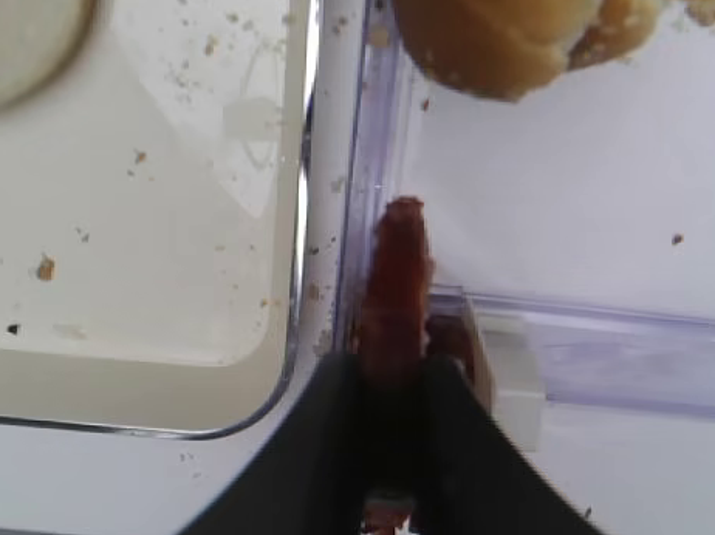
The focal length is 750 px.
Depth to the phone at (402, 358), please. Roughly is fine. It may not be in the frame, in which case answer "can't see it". can't see it
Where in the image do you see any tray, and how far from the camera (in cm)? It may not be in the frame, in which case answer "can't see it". (203, 254), 24 centimetres
